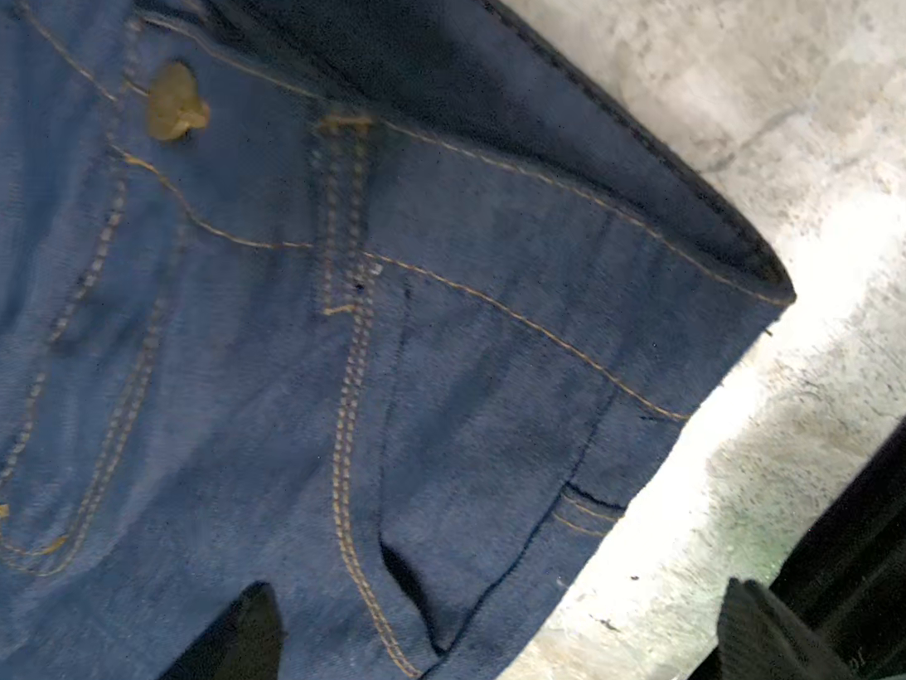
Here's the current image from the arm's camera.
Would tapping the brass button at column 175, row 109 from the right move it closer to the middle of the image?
no
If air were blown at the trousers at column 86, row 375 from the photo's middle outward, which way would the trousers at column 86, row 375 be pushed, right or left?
left
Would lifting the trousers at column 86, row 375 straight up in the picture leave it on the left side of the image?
yes
